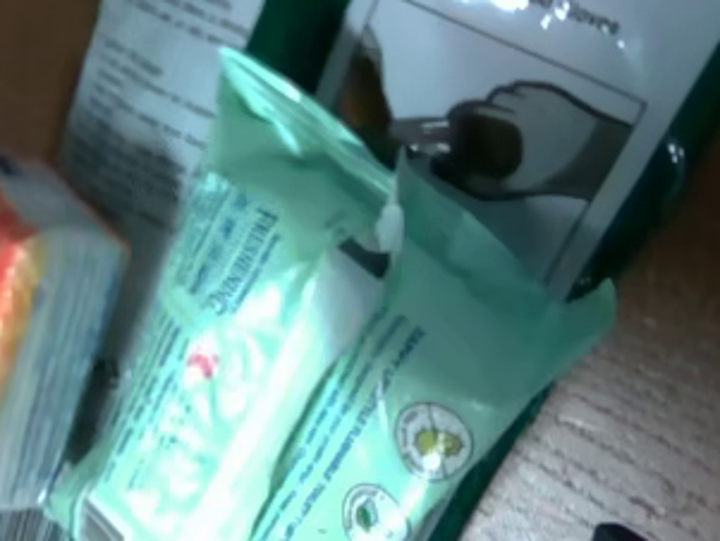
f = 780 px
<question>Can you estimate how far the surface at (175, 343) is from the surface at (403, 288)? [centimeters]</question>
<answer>approximately 4 cm</answer>
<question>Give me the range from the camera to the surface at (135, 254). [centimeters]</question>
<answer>approximately 18 cm</answer>
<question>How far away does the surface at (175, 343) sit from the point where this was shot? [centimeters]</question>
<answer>approximately 14 cm</answer>
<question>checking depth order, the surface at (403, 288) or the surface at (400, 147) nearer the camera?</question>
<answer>the surface at (403, 288)</answer>
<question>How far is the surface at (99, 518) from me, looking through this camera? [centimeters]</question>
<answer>approximately 16 cm</answer>
